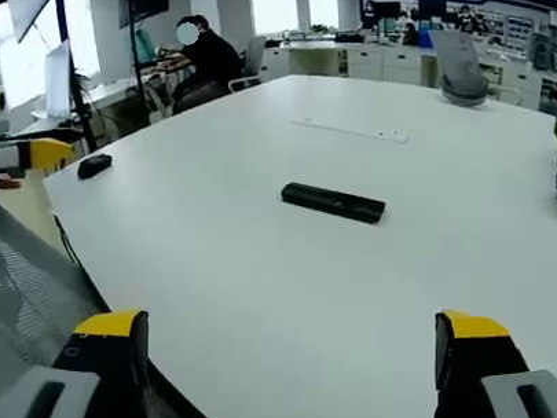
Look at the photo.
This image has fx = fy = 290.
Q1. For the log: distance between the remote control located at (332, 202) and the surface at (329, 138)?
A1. about 26.4 centimeters

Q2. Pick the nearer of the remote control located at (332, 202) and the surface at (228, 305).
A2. the surface at (228, 305)

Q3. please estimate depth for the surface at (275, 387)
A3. about 21.2 centimeters

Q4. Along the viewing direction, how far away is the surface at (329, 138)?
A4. about 61.2 centimeters

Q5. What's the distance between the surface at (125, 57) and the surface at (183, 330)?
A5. about 467.7 centimeters

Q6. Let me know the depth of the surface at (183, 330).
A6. about 26.6 centimeters

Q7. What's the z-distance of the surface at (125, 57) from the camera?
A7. about 356.5 centimeters

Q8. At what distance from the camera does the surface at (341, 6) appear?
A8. about 494.0 centimeters

